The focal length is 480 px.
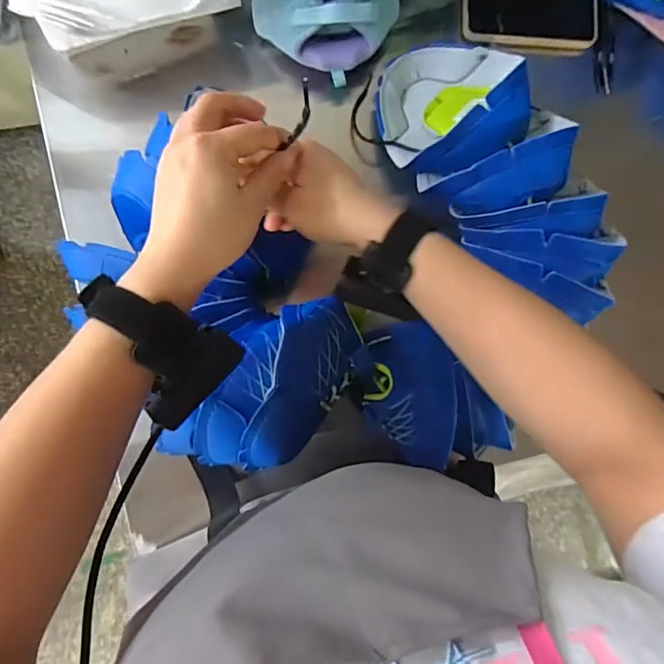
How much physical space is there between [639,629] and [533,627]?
39mm

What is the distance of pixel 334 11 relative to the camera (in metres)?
0.493

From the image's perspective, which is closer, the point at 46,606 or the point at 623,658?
the point at 623,658

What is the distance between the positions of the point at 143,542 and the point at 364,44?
0.589 meters

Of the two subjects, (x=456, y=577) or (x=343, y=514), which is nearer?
(x=456, y=577)

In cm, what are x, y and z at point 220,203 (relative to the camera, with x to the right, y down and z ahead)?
(-6.3, -7.2, 27.0)

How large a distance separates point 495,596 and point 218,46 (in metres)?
0.618

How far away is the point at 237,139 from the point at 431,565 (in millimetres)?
244

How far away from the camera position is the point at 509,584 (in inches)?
7.44

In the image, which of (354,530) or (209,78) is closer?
(354,530)

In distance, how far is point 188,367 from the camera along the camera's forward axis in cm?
28.8

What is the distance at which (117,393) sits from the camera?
0.255 meters

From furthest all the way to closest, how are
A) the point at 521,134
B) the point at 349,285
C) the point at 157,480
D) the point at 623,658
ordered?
the point at 157,480 → the point at 521,134 → the point at 349,285 → the point at 623,658

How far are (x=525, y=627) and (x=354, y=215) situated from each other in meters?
0.236

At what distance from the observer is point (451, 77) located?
0.552m

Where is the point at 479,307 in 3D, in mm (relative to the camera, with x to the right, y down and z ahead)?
(90, -15, 291)

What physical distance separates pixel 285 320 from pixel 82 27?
34.0 cm

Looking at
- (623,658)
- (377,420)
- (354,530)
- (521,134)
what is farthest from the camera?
(521,134)

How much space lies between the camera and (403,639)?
0.169 m

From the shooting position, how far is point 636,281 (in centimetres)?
103.5

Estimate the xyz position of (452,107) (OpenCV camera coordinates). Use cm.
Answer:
(13.2, -24.5, 52.4)

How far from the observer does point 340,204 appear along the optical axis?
1.026 feet

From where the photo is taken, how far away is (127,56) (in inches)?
21.34
